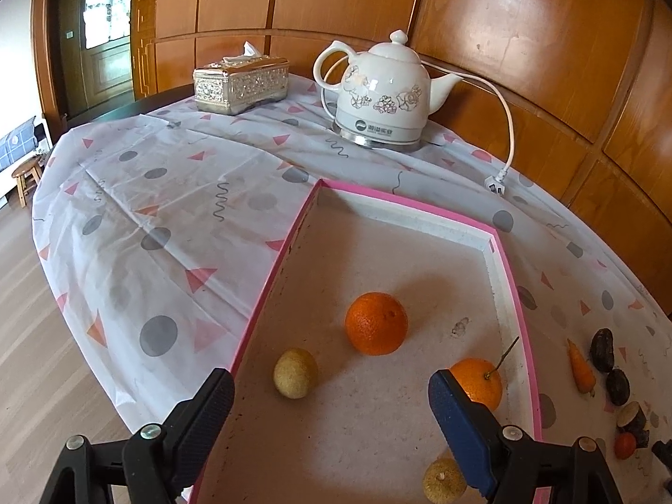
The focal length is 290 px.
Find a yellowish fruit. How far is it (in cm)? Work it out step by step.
Location: (296, 372)
Edge pixels: (279, 393), (312, 354)
Span in the image = sqrt((312 - 279)^2 + (393 - 354)^2) = 51 px
True span ≈ 2.7 cm
Depth = focal length * true span / span in the image = 290 * 2.7 / 51 = 15.4 cm
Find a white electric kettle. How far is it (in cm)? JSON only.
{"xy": [383, 97], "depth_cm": 34.3}
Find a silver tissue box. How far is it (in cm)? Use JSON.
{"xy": [241, 85], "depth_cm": 41.5}
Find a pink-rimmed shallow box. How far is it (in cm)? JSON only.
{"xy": [518, 312], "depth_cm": 19.6}
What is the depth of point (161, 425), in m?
0.070
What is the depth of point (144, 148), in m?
0.348
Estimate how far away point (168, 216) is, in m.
0.249
